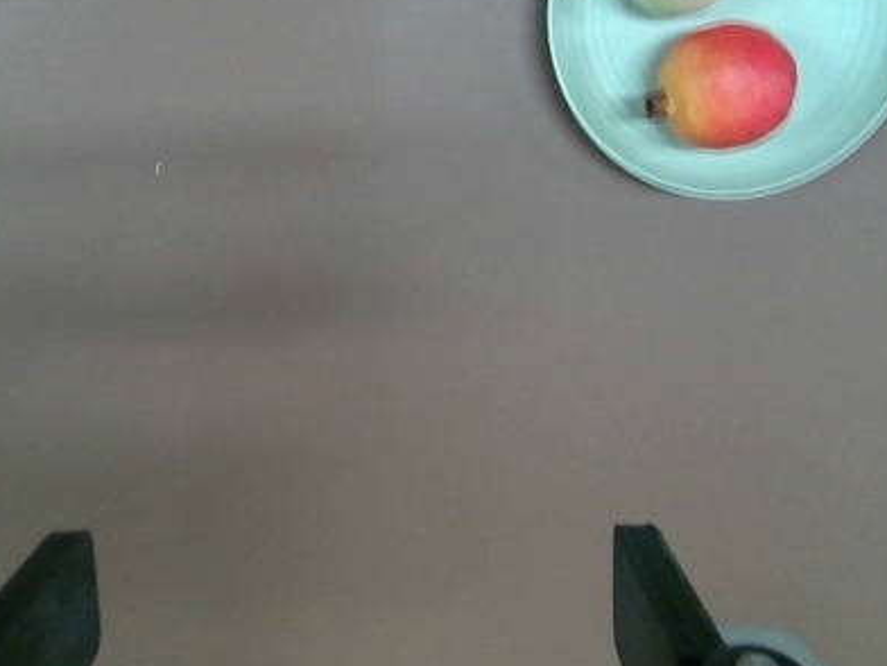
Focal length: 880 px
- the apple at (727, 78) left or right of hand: Right.
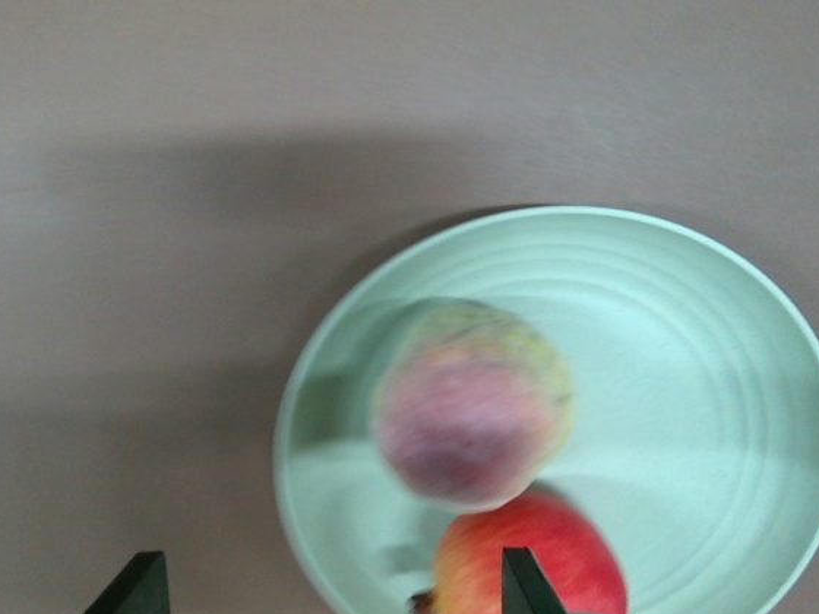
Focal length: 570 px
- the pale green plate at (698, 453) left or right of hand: Right.
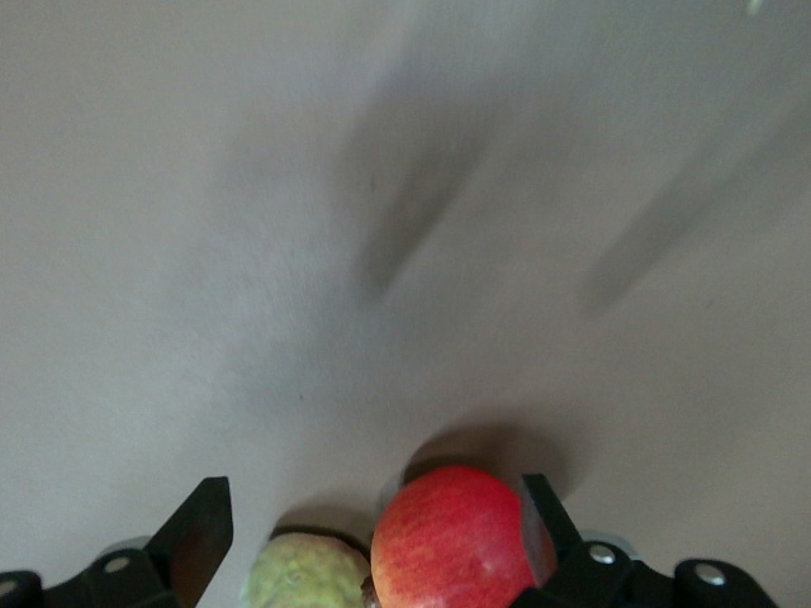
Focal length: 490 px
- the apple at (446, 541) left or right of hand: Right.
